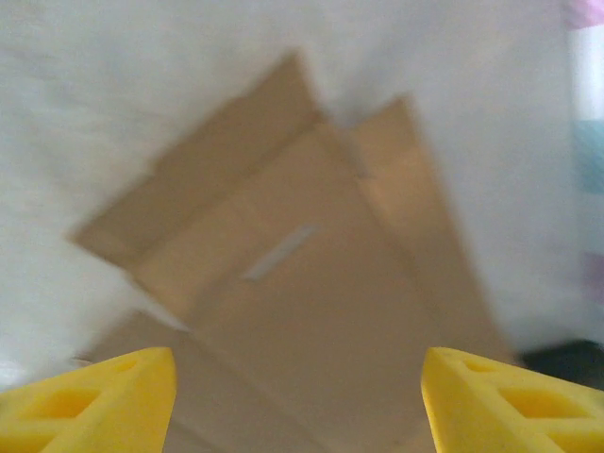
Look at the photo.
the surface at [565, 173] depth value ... 376 mm
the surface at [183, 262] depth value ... 227 mm
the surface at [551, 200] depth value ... 380 mm
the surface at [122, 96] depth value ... 187 mm
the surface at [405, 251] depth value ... 308 mm
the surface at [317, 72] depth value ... 228 mm
